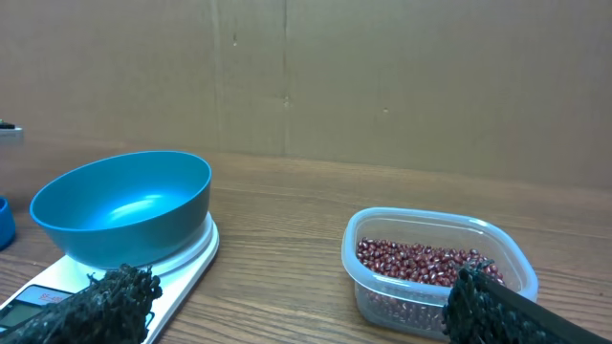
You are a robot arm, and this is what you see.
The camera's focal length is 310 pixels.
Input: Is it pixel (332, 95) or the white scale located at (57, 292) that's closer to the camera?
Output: The white scale located at (57, 292) is closer.
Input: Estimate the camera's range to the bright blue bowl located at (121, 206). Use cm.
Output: About 37.9cm from the camera.
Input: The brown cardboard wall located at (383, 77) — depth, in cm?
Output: The depth is 55.0cm.
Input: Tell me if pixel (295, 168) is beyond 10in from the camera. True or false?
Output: true
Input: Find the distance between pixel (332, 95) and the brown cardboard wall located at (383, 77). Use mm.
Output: roughly 97mm
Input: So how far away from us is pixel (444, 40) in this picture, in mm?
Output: About 508mm.
